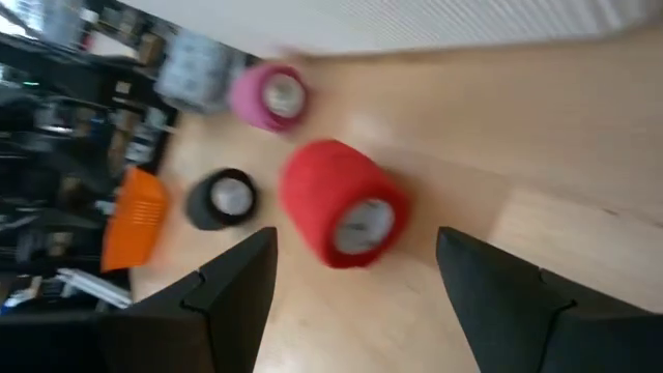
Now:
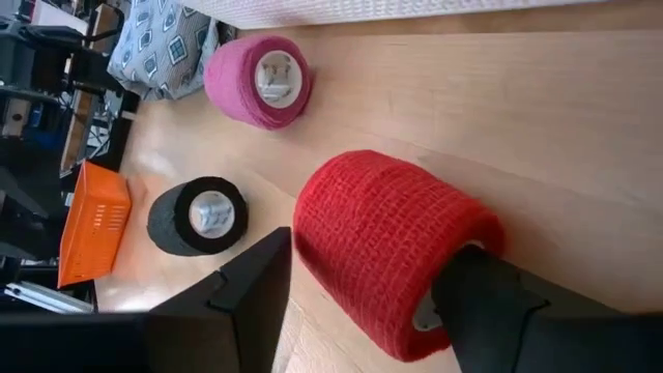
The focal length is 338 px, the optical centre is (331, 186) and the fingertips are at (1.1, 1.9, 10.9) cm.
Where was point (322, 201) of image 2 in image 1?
[294, 174]
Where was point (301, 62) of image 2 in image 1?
[302, 83]
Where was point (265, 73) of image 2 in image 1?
[275, 91]
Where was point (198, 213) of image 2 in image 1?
[222, 195]
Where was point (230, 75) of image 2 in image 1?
[249, 92]
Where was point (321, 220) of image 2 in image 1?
[293, 186]
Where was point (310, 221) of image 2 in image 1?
[287, 187]
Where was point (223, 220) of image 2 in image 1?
[241, 201]
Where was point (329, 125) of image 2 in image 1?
[319, 128]
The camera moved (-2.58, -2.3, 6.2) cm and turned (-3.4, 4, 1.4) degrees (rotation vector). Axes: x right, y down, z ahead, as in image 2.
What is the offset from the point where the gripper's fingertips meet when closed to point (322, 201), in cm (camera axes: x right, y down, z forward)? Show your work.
Match in image 1: (294, 174)
Lens distortion: small
With the camera's turn undone = (294, 174) rotated by (3.4, -4, -1.4) degrees = (269, 155)
Parallax in x = 269 - 322 = -53 px
Pixels from centre = 269 - 331 = -62 px
Depth = (focal length · move right - pixels from centre · move ahead) / parallax = (338 · (-2.58) - (-62) · 6.2) / (-53) = (-872.04 - (-384.4)) / (-53) = -487.64 / (-53) = 9.2 cm
Right of the camera = (x - centre x) · depth / focal length = (322 - 331) · 9.2 / 338 = -0.2 cm
Down from the camera = (y - centre y) · depth / focal length = (201 - 186) · 9.2 / 338 = 0.4 cm
Offset = (right, down, depth) - fingertips = (-0.2, 0.4, 9.2) - (1.1, 1.9, 10.9) = (-1.3, -1.5, -1.7) cm
Between the fingers? no
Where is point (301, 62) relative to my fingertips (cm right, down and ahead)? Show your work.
Match in image 1: (302, 83)
Lens distortion: small
With the camera's turn undone = (302, 83) rotated by (3.4, -4, -1.4) degrees = (274, 61)
Parallax in x = 274 - 301 = -27 px
Pixels from centre = 274 - 331 = -57 px
Depth = (focal length · move right - pixels from centre · move ahead) / parallax = (338 · (-2.58) - (-57) · 6.2) / (-27) = (-872.04 - (-353.4)) / (-27) = -518.64 / (-27) = 19.2 cm
Right of the camera = (x - centre x) · depth / focal length = (301 - 331) · 19.2 / 338 = -1.7 cm
Down from the camera = (y - centre y) · depth / focal length = (62 - 186) · 19.2 / 338 = -7.0 cm
Offset = (right, down, depth) - fingertips = (-1.7, -7.0, 19.2) - (1.1, 1.9, 10.9) = (-2.8, -8.9, 8.3) cm
Between the fingers? no
